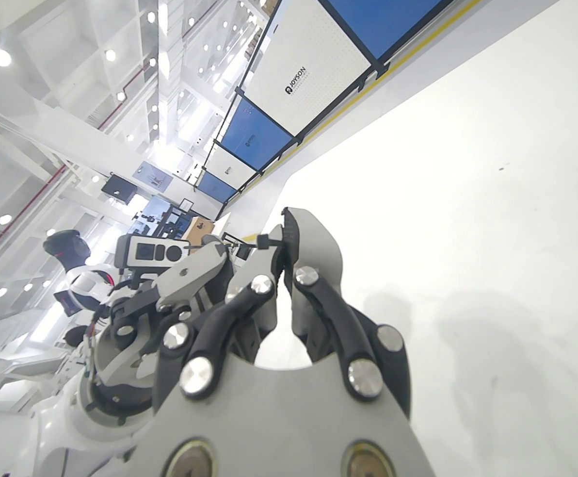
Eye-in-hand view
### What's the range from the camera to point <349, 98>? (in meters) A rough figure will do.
2.1m

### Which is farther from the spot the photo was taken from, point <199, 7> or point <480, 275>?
point <199, 7>

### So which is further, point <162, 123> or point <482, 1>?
point <162, 123>

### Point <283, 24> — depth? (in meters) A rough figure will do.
1.6m

